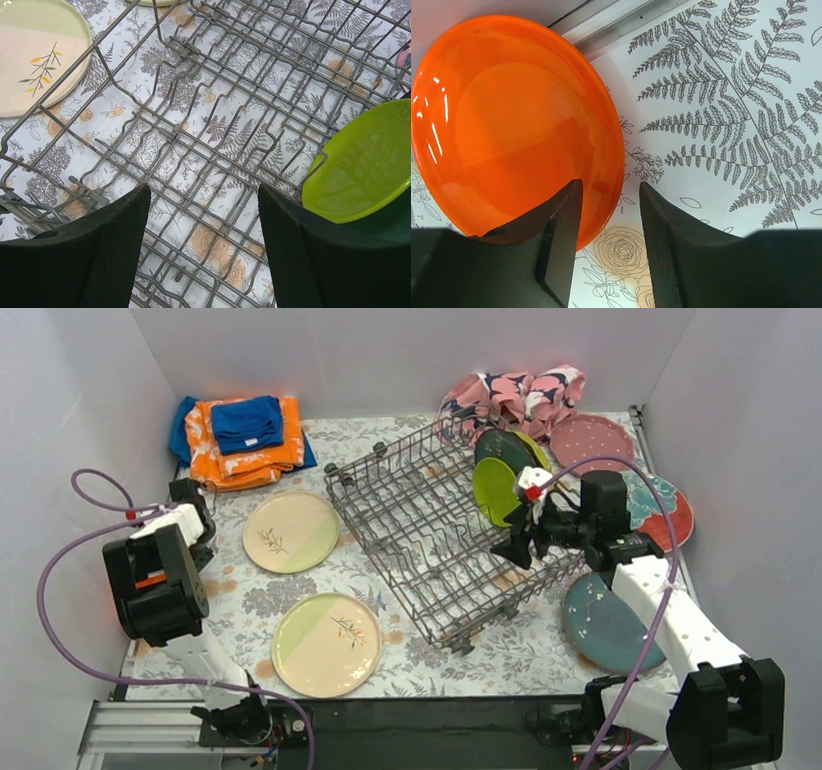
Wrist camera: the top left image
Which of the rack at x=212, y=129 and the lime plate at x=363, y=166 is at the front, depth-wise? Reply in plain English.
=> The lime plate is the nearer one.
How far is pixel x=326, y=166 from me, looking through this camera? Measure in millimeters. Reply in plain English.
=> It's roughly 308 mm from the lens.
What's the camera's distance to pixel x=326, y=183? Measure in millimeters. Reply in plain English.
=> I'd estimate 301 mm.
I'd like the distance from the camera to pixel x=144, y=262. Measure in millimeters. Reply in plain English.
=> It's roughly 287 mm from the lens.
What is the distance between the camera and pixel x=189, y=116? Measure in millimeters. Reply in plain English.
=> Looks like 346 mm.
In the actual world, the lime plate at x=363, y=166 is how far from the rack at x=212, y=129? Measure in millimeters. Reply in plain English.
=> Looks like 183 mm.
how far is pixel x=238, y=260 from pixel x=189, y=116 in real life
Measure in millimeters. Reply in plain English.
=> Close to 193 mm.
